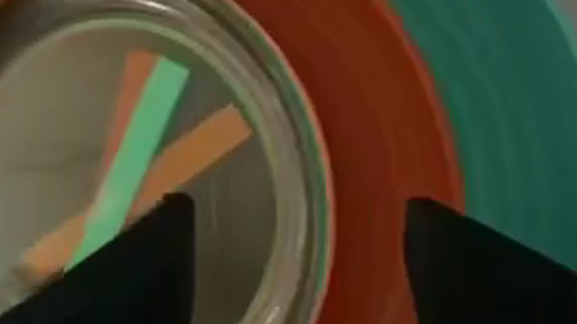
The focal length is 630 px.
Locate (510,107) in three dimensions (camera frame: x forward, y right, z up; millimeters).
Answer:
(168, 59, 15)

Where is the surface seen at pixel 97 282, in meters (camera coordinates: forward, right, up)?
(0.072, -0.022, -0.014)

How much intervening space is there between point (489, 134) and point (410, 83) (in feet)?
0.08

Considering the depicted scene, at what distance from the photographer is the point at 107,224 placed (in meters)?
0.20

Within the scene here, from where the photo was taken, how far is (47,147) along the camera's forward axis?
0.21 meters

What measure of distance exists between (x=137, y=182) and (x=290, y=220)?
0.06 metres

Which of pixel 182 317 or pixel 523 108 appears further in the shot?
pixel 523 108

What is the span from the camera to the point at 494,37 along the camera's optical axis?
168 mm

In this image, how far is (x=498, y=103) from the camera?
169 millimetres

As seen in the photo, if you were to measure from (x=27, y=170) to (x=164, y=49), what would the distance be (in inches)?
2.70

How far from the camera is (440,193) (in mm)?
175

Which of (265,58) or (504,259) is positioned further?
(265,58)

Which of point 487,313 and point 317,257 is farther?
point 317,257

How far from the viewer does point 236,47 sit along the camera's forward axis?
0.18 m

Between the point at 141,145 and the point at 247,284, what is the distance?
57 millimetres

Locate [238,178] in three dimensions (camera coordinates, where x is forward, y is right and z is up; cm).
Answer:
(18.3, -1.5, -0.5)

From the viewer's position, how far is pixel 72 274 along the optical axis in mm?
74

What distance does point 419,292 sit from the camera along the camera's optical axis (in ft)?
0.33

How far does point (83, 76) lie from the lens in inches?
8.02

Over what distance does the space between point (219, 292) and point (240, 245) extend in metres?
0.01

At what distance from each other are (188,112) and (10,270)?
3.42 inches
